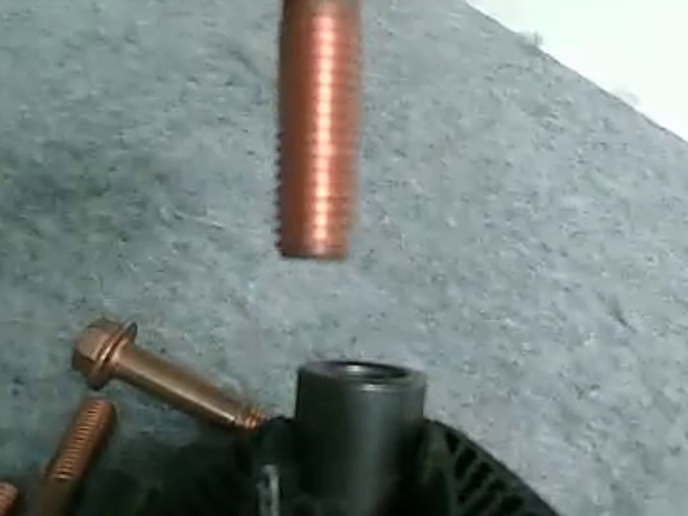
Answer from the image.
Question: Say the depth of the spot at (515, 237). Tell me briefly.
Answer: Looks like 33.3 centimeters.

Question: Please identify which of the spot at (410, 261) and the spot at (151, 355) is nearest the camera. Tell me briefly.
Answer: That would be the spot at (151, 355).

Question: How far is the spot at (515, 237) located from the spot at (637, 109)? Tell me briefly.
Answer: About 16.9 centimeters, straight-line.

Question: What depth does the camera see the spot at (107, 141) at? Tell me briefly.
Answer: Roughly 30.6 centimeters from the viewpoint.

